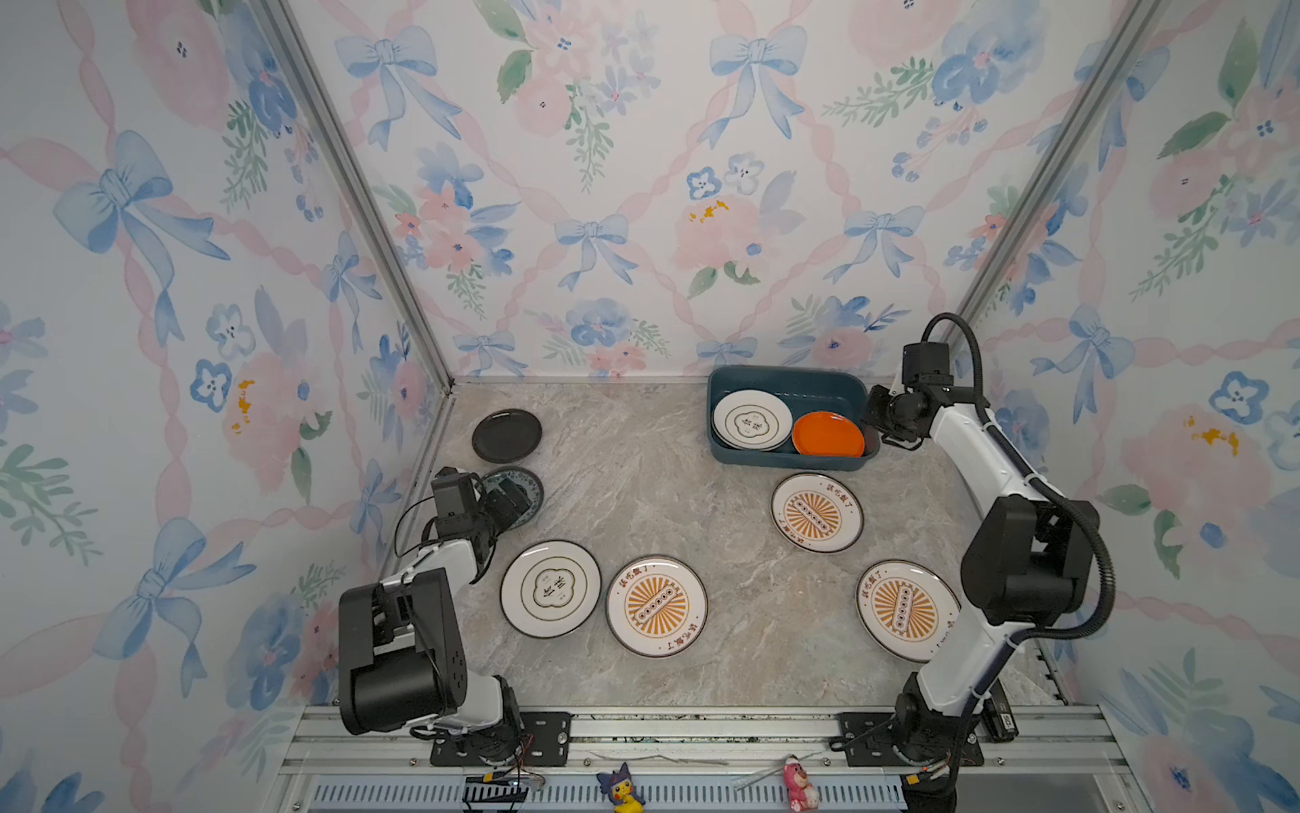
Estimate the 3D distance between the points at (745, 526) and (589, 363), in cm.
54.6
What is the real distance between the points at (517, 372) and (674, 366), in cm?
38.9
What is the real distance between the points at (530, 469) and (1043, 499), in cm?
86.2
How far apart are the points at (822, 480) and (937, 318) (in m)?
0.39
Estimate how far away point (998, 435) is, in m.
0.59
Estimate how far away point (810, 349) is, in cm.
121.1
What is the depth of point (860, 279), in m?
1.06
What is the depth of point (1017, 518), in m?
0.50
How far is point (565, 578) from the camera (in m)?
0.91
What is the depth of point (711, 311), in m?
1.12
